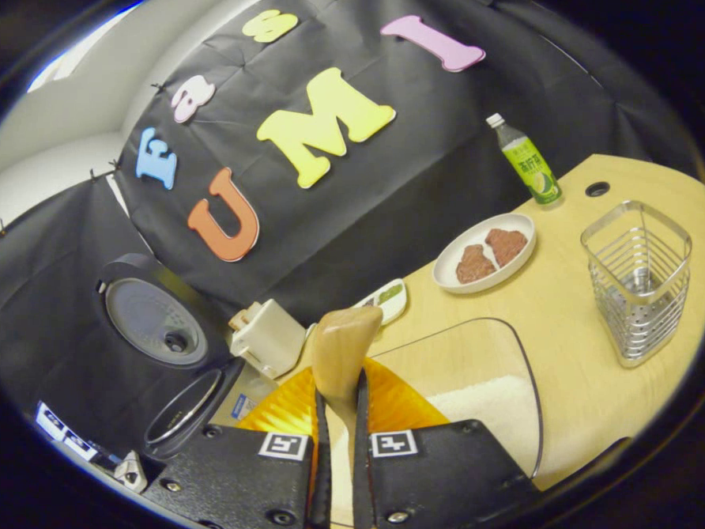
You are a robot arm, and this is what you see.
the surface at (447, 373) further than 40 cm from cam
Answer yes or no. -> No.
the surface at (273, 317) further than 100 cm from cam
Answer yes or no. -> No.
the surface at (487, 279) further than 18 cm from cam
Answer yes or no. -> Yes.
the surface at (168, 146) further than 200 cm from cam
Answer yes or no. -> No.
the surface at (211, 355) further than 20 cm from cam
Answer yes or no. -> Yes.
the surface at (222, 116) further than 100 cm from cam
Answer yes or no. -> No.
